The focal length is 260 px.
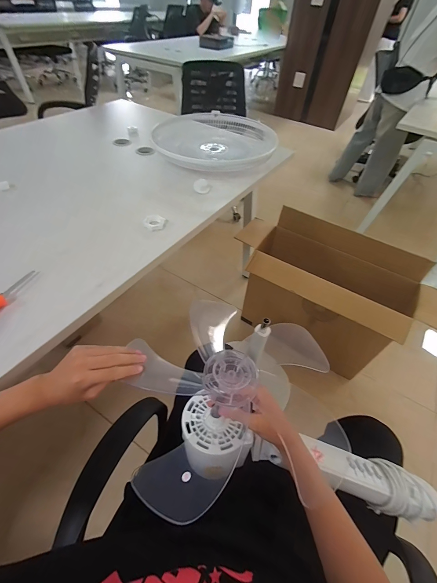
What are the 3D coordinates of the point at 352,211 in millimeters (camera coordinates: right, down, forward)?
(1223, -729, 2413)

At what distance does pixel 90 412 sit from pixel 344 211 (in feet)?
8.182

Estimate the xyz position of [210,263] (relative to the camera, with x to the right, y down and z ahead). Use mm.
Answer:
(-53, -181, 1708)

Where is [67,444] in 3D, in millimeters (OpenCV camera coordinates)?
(-565, 575, 990)

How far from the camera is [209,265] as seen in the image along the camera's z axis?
5.614ft

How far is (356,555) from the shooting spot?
0.332 meters

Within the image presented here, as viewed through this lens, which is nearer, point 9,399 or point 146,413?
point 9,399

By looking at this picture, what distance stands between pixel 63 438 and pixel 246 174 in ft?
3.850

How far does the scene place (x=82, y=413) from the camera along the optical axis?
40.35 inches

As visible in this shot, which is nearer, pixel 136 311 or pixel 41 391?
pixel 41 391

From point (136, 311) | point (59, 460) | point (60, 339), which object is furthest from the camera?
point (136, 311)

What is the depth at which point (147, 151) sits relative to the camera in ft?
3.263

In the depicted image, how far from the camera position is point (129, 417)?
54.7 centimetres

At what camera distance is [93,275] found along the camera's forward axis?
21.85 inches

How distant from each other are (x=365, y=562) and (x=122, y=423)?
17.16 inches

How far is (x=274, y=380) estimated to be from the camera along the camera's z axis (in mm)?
1190

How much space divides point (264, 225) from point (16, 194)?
3.067ft

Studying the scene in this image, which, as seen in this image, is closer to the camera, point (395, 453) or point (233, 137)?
point (395, 453)

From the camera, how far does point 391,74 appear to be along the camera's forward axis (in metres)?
1.953

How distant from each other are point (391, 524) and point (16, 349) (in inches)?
30.32

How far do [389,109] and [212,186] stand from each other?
2.107m

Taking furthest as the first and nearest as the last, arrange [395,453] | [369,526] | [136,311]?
[136,311] > [395,453] > [369,526]

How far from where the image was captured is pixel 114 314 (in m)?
1.426
